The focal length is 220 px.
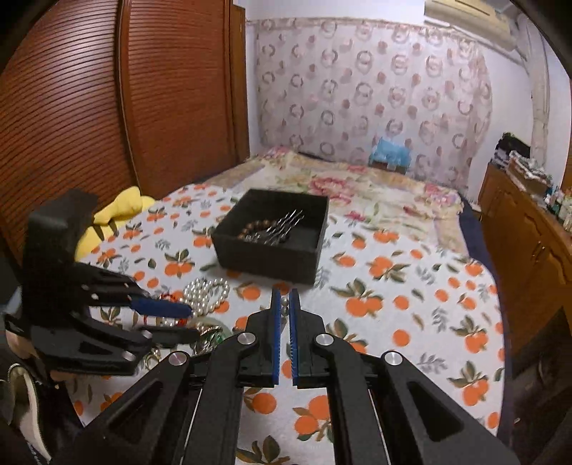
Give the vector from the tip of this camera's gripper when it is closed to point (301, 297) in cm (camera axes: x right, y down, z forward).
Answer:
(1.8, 2.8, 12.0)

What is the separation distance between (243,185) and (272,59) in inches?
64.56

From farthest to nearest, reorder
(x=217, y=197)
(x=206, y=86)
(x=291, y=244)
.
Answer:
1. (x=206, y=86)
2. (x=217, y=197)
3. (x=291, y=244)

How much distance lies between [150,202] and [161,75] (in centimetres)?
63.1

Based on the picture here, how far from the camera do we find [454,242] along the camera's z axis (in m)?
0.745

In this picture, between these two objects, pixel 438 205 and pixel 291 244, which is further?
pixel 438 205

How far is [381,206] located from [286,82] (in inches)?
65.29

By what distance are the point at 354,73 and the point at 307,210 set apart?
192.3cm

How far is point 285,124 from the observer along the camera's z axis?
2.039m

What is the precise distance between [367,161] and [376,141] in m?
0.216

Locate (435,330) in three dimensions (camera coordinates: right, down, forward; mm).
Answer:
(174, 103, 195)

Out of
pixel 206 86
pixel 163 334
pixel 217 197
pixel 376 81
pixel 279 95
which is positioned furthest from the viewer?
pixel 279 95

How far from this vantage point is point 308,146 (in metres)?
2.087

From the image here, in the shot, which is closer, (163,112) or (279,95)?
(163,112)

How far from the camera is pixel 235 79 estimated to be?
1091 mm

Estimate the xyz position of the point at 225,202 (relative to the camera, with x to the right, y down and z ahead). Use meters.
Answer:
(-0.120, -0.077, 0.424)

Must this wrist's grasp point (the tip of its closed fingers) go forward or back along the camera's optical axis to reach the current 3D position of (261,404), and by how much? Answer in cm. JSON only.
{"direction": "forward", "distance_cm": 2.5}

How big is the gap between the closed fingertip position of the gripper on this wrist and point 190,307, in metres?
0.118

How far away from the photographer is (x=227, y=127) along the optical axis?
1231 mm

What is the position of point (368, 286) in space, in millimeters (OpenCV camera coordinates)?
(104, 55, 256)

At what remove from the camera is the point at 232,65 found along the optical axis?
1020 mm

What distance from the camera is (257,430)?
134mm

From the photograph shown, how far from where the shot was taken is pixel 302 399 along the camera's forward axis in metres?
0.158

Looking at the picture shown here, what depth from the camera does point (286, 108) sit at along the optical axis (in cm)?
192.2

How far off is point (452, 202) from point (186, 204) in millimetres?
1334

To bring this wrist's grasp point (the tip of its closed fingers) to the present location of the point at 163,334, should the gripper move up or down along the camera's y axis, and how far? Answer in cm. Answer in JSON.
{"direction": "down", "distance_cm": 3.6}

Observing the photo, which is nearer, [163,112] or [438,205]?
[163,112]
